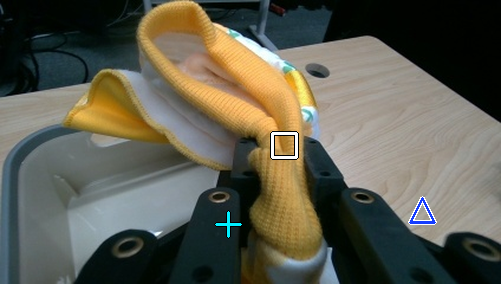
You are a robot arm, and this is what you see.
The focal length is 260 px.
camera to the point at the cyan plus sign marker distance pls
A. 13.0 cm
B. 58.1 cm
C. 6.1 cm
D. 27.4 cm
C. 6.1 cm
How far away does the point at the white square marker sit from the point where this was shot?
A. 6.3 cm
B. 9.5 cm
B. 9.5 cm
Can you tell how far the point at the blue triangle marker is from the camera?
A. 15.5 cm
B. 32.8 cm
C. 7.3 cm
B. 32.8 cm
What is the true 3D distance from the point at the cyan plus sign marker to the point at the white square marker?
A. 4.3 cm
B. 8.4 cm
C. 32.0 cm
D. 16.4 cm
A. 4.3 cm
